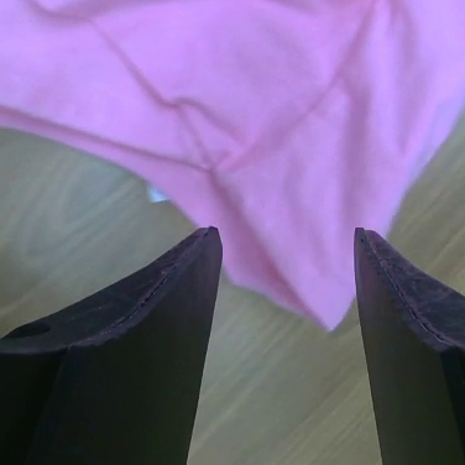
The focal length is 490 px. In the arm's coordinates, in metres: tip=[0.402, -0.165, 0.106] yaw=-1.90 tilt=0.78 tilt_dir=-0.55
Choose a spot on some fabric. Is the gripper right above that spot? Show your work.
Fabric: pixel (270, 47)
Where the gripper would land: (258, 200)
Gap right in the image ≈ 0.008 m
Gap up in the image ≈ 0.068 m
Image right, in the arm's axes = (cos(yaw), sin(yaw)) = (cos(-1.90), sin(-1.90)) = (-0.323, -0.946)
Image up, in the arm's axes = (-sin(yaw), cos(yaw)) = (0.946, -0.323)
Move = gap right · image right + gap up · image up = 0.008 · (-0.323, -0.946) + 0.068 · (0.946, -0.323) = (0.062, -0.030) m
New position = tip + move = (0.402, -0.165) + (0.062, -0.030) = (0.464, -0.195) m
Length of the move = √(0.062² + (-0.030)²) = 0.069 m
Lined up (within 0.02 m)? 0.069 ≥ 0.02, so no
